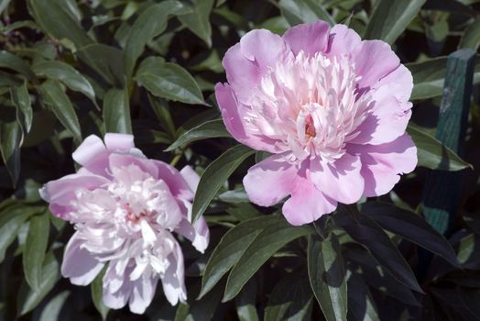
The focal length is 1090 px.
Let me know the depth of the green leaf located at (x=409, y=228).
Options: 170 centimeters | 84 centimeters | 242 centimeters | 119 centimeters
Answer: 84 centimeters
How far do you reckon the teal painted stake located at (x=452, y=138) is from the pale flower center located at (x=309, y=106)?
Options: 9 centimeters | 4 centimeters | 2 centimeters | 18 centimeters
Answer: 18 centimeters
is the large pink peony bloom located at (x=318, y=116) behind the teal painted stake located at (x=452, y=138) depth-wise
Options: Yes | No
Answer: No
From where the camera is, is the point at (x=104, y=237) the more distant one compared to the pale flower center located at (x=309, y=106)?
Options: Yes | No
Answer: Yes
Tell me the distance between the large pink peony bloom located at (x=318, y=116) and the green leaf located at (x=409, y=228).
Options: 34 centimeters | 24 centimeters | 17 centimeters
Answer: 17 centimeters
